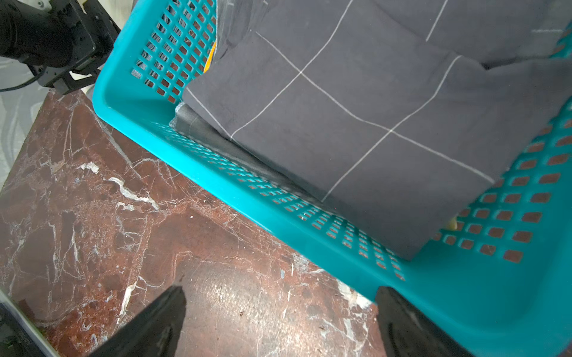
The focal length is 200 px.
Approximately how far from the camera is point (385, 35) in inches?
6.54

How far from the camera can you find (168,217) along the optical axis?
0.893 ft

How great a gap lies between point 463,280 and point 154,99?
309 mm

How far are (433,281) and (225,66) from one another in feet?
0.750

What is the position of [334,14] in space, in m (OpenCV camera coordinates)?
(0.049, -0.141, 0.182)

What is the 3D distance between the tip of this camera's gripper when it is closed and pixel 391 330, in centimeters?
4.9

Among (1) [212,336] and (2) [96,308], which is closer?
(1) [212,336]

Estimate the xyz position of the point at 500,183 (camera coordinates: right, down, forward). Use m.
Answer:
(0.137, 0.002, 0.124)

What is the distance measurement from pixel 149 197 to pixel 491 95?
14.41 inches

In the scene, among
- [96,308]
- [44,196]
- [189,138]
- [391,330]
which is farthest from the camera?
[44,196]

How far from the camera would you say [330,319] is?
196mm

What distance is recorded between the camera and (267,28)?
205mm

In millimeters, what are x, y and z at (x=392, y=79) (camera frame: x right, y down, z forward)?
(93, -77, 165)

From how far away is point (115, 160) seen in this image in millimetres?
323

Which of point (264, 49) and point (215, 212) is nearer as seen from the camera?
point (264, 49)

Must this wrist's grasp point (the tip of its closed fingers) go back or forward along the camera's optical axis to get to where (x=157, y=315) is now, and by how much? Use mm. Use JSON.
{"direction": "back", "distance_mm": 20}

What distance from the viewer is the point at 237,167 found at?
0.181m

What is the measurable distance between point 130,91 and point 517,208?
0.323 metres

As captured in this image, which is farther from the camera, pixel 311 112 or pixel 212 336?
pixel 212 336

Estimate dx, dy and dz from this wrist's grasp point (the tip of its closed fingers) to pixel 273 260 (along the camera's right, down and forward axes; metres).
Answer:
(-0.008, 0.033, 0.127)

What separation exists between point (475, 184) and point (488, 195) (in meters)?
0.028

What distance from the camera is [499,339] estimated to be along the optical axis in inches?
3.23

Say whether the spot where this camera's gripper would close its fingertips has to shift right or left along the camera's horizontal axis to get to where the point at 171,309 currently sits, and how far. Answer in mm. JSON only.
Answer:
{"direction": "left", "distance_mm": 46}

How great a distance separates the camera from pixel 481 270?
0.355ft

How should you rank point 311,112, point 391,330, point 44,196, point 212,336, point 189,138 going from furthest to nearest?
point 44,196 > point 212,336 > point 189,138 > point 311,112 > point 391,330

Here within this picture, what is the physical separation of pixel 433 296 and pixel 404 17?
0.612 ft

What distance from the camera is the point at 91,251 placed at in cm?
30.2
